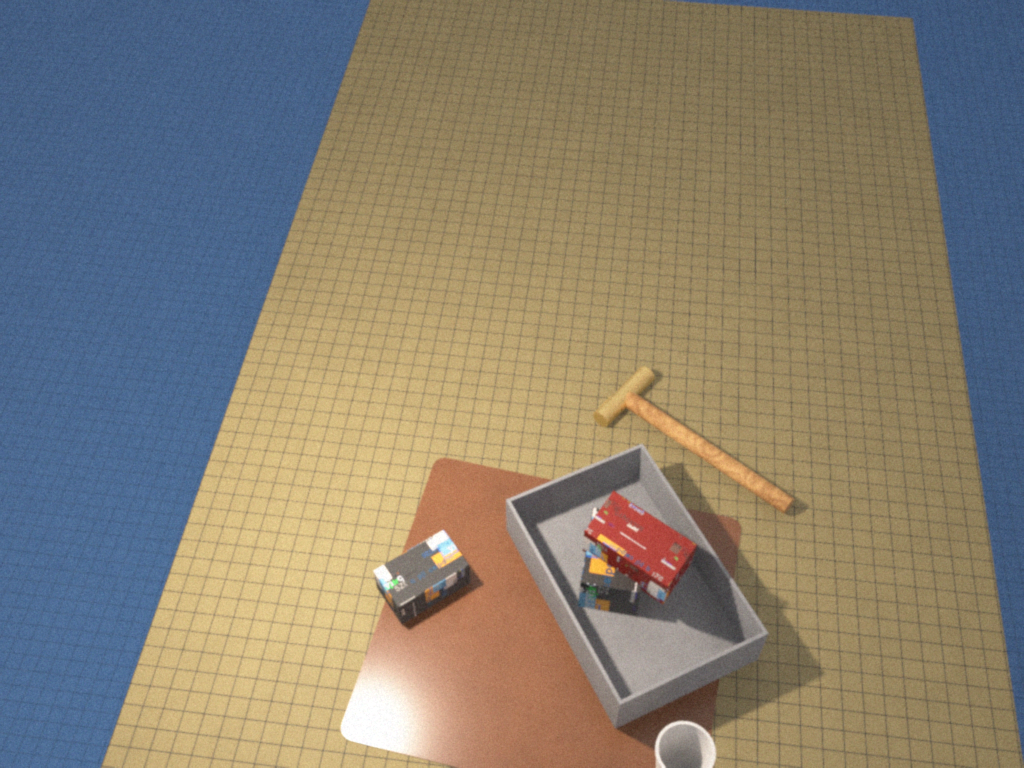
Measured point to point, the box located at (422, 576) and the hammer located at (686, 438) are 0.4 m apart.
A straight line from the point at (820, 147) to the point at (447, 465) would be 0.9 m long.
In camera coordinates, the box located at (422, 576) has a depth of 1.4 m.
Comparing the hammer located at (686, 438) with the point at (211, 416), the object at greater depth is the point at (211, 416).
